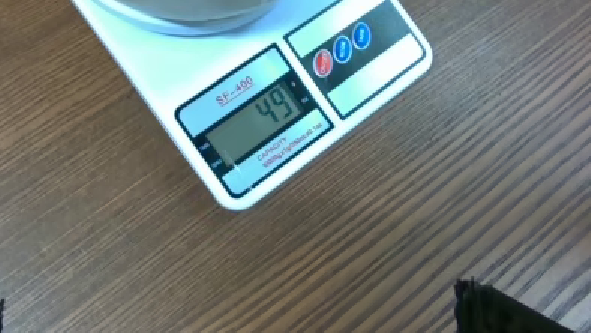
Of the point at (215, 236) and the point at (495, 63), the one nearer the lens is the point at (215, 236).
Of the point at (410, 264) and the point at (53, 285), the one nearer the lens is the point at (53, 285).
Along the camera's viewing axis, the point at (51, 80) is 251 mm out.
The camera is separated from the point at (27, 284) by 232 mm.
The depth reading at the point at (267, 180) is 252 mm.
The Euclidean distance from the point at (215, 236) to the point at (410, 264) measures 108 mm.
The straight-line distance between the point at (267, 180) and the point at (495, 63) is 168 mm.
